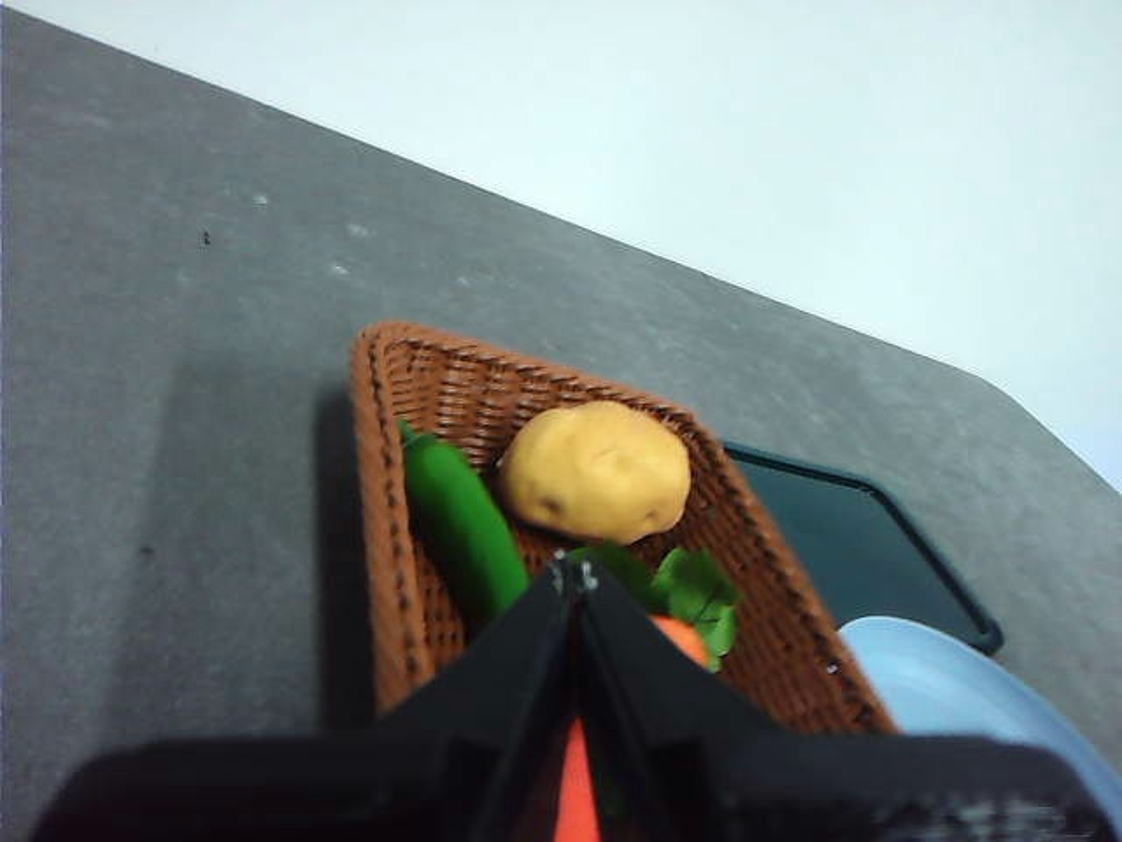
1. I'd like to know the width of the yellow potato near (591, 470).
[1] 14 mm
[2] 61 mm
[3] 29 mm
2
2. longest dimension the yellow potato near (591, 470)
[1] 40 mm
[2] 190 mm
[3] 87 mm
3
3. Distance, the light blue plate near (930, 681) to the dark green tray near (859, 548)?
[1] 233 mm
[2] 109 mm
2
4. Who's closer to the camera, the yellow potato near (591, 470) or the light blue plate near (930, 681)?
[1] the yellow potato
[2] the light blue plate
1
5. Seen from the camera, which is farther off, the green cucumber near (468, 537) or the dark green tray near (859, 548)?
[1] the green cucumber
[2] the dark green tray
2
